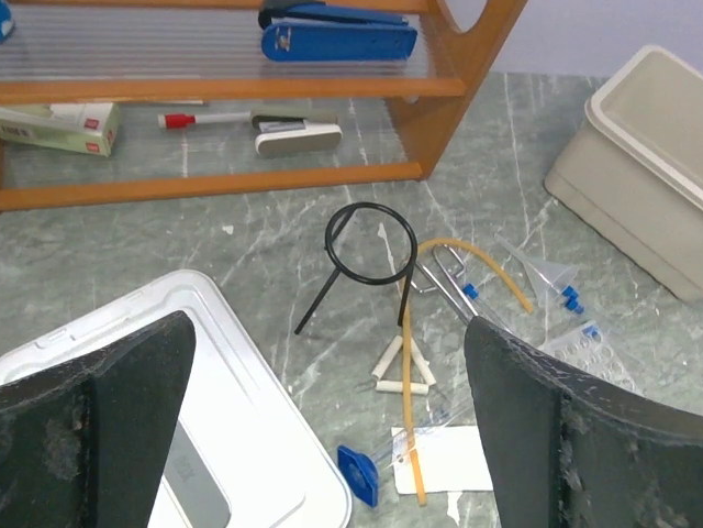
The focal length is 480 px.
Question: From where this photo was taken, how far away is the point at (x=556, y=128)? I need it in m.
Answer: around 0.728 m

Question: how far away is the point at (x=345, y=370) from the point at (x=399, y=73)
I need it in m.
Answer: around 0.307 m

Question: For the point at (x=134, y=105) and the point at (x=399, y=73), whose distance to the camera is larger?
Answer: the point at (x=134, y=105)

Question: In terms of distance from the camera, by what margin does the point at (x=307, y=190) exceed the point at (x=345, y=370)? I need it in m.
Answer: around 0.094 m

